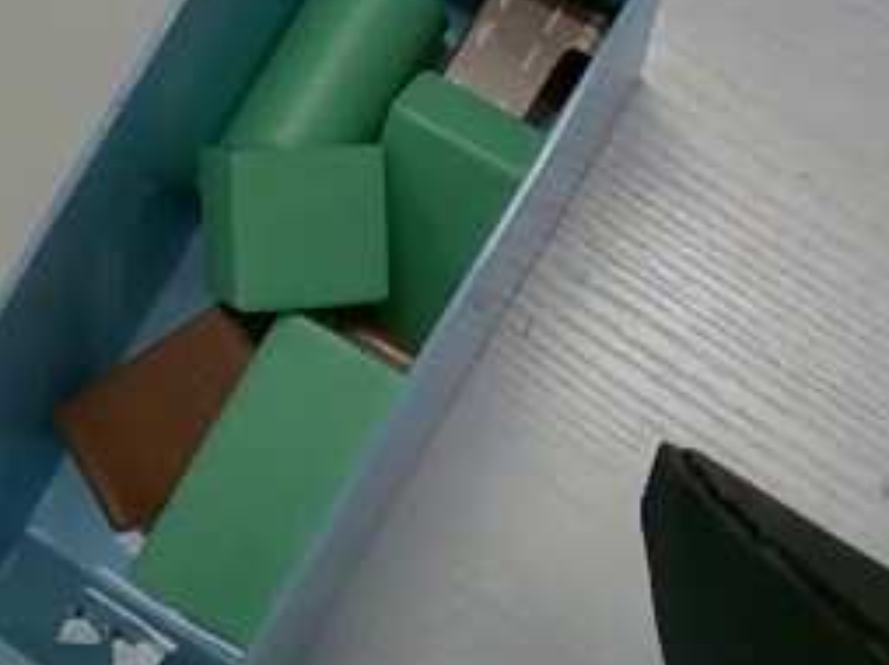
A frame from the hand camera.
Of left or right, which half of the picture lacks the part of the box at x=19, y=554?
Right.
After swapping the positions of the green cube at x=460, y=159 and the brown block at x=134, y=428 in an editor, which side of the brown block at x=134, y=428 is the green cube at x=460, y=159 on, left or right?
Left.
Which way should the camera turn, right or left, for the brown block at x=134, y=428 to still be visible after whatever is at the centre of the current view has left the frame?
Left.
Suppose an object were set at the exact midpoint of the green cube at x=460, y=159 and the green block at x=257, y=491. Would it show up right of the green cube at x=460, y=159 in the image?
No.
If this image were projected onto a see-through screen, is the green block at x=257, y=491 on the right or left for viewers behind the screen?
Right.
